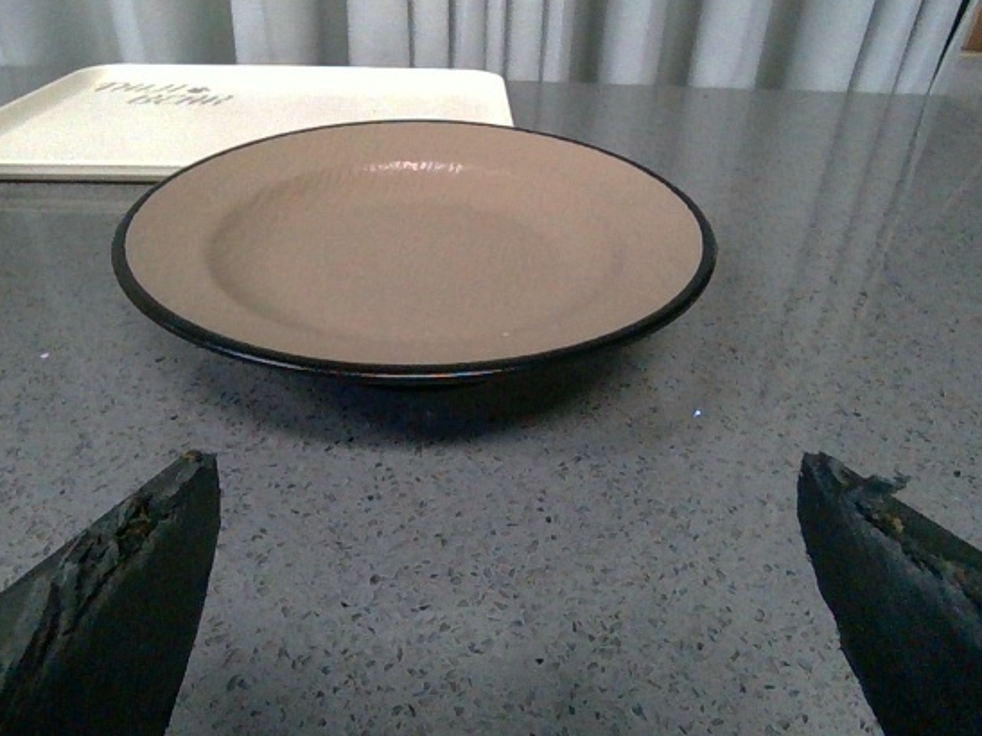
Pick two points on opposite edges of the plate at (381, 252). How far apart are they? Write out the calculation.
True size ≈ 21.1 cm
Edges: (113, 252), (715, 252)
Apparent size = 715 - 113 = 602 px
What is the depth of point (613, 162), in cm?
33.4
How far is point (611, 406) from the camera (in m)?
0.258
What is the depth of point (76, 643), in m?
0.069
